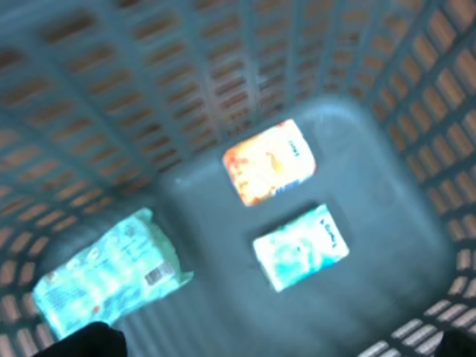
Can you estimate how wide the teal packet at <123, 273> actually is?
(a) 6.9 centimetres
(b) 9.9 centimetres
Answer: (a)
At what distance from the camera does the teal packet at <123, 273> appear?
(a) 16.9 centimetres
(b) 33.4 centimetres
Answer: (b)
